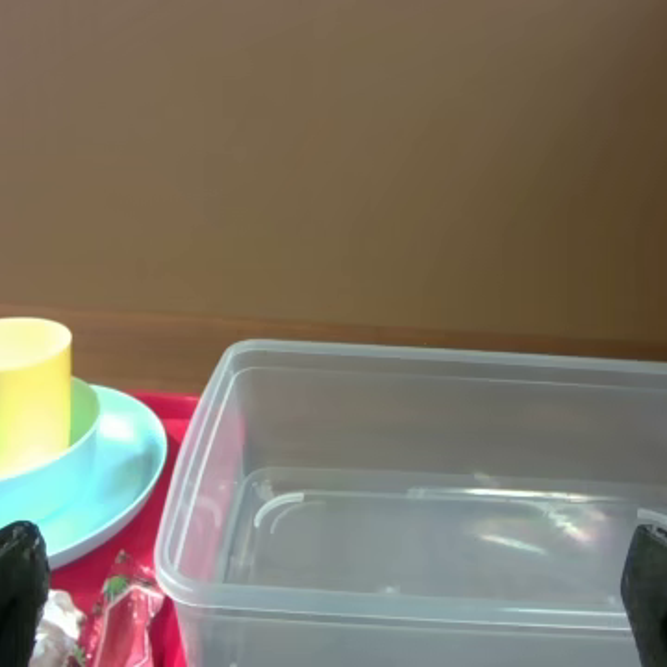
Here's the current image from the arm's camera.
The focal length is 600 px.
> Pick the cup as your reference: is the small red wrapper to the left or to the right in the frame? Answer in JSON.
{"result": "right"}
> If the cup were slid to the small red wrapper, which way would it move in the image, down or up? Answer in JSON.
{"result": "down"}
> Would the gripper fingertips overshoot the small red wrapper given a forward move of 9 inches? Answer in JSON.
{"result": true}
